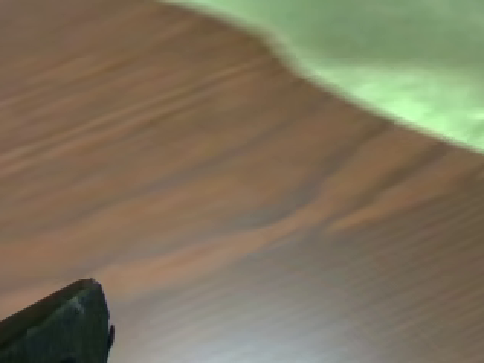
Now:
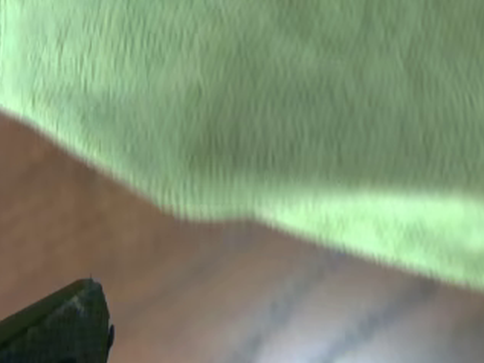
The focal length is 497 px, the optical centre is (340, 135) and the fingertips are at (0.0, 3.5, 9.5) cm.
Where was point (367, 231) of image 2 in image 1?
[405, 103]
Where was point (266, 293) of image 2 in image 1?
[323, 148]
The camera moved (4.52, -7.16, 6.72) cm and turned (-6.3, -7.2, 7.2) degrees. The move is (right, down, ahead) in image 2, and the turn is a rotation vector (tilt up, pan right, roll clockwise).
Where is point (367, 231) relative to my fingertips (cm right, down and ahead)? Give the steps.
Match in image 1: (405, 103)
Lens distortion: small
With the camera's turn undone = (405, 103) rotated by (6.3, 7.2, -7.2) degrees = (463, 34)
Parallax in y = 34 - 231 = -197 px
Pixels from centre = 34 - 135 = -101 px
Depth = (focal length * move down - pixels from centre * move ahead) / parallax = (497 * (-7.16) - (-101) * 6.72) / (-197) = (-3558.52 - (-678.72)) / (-197) = -2879.8 / (-197) = 14.6 cm
Right of the camera = (x - centre x) * depth / focal length = (367 - 340) * 14.6 / 497 = 0.8 cm
Down from the camera = (y - centre y) * depth / focal length = (231 - 135) * 14.6 / 497 = 2.8 cm
From the fingertips = (right, down, depth) - fingertips = (0.8, 2.8, 14.6) - (0.0, 3.5, 9.5) = (0.8, -0.7, 5.1) cm
Between the fingers? no
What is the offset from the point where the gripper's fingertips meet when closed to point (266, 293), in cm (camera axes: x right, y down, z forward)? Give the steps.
Match in image 1: (323, 148)
Lens distortion: small
With the camera's turn undone = (323, 148) rotated by (6.3, 7.2, -7.2) degrees = (384, 91)
Parallax in y = 91 - 293 = -202 px
Pixels from centre = 91 - 135 = -44 px
Depth = (focal length * move down - pixels from centre * move ahead) / parallax = (497 * (-7.16) - (-44) * 6.72) / (-202) = (-3558.52 - (-295.68)) / (-202) = -3262.84 / (-202) = 16.2 cm
Right of the camera = (x - centre x) * depth / focal length = (266 - 340) * 16.2 / 497 = -2.4 cm
Down from the camera = (y - centre y) * depth / focal length = (293 - 135) * 16.2 / 497 = 5.2 cm
From the fingertips = (right, down, depth) - fingertips = (-2.4, 5.2, 16.2) - (0.0, 3.5, 9.5) = (-2.4, 1.7, 6.7) cm
Between the fingers? no
